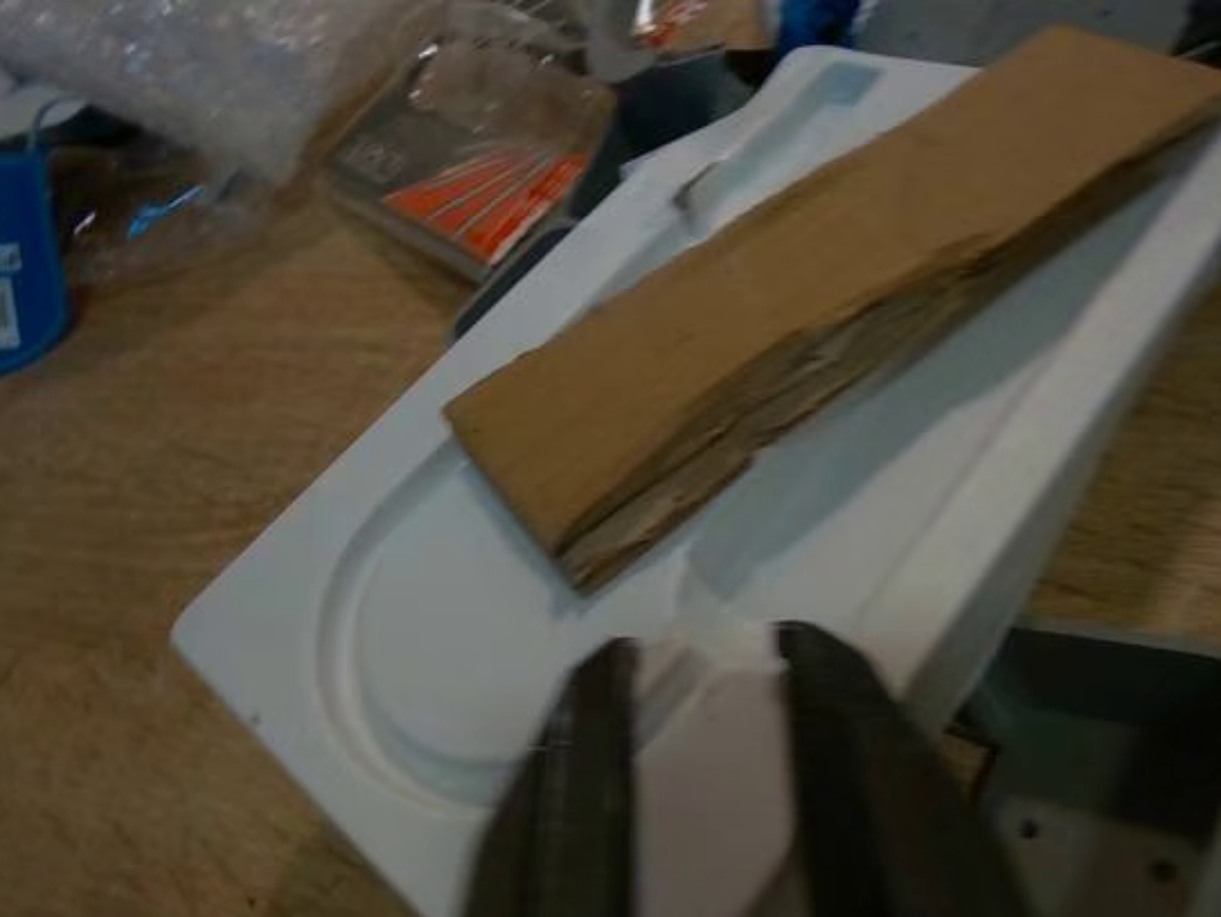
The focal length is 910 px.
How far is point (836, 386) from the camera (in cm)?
14.9
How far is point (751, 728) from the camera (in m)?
0.108
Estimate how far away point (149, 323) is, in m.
0.350
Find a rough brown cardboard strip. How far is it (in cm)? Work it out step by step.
Pixel: (816, 296)
Edges: (510, 505), (1131, 50)
Size in pixels = √((1131 - 510)² + (505 - 50)²) = 770 px
Actual size ≈ 13.8 cm
Depth = focal length · actual size / size in pixels = 910 · 13.8 / 770 = 16.3 cm
